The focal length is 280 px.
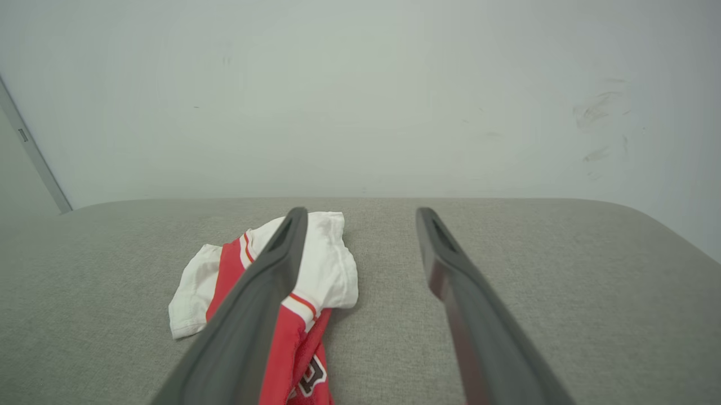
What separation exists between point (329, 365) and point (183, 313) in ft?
0.487

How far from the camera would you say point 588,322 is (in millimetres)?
228

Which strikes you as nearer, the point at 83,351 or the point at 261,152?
the point at 83,351

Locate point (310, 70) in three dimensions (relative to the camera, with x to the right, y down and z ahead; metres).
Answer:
(-0.101, -0.266, 0.562)

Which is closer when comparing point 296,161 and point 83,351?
point 83,351

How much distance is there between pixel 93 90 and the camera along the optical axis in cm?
65.8

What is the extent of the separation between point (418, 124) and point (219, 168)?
501 mm

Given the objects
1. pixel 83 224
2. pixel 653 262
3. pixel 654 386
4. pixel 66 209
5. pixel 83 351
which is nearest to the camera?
pixel 654 386

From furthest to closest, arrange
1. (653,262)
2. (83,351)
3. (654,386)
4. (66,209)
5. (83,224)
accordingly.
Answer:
(66,209) → (83,224) → (653,262) → (83,351) → (654,386)

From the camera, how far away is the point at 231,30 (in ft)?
1.815

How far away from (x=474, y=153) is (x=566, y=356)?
0.446 meters

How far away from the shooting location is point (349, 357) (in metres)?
0.217

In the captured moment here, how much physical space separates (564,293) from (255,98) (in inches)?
24.95

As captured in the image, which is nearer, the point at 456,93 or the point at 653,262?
the point at 653,262

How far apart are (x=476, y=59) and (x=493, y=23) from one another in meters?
0.062

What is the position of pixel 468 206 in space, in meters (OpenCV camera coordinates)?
(0.172, 0.010, 0.433)

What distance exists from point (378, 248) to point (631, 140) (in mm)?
574

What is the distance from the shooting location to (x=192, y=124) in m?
0.656

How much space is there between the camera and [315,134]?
0.619m

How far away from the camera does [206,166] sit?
0.701 metres

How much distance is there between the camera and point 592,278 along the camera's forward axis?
272 mm

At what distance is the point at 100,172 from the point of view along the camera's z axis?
0.771 m

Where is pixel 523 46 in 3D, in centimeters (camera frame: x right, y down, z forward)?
(29.6, -27.8, 48.8)
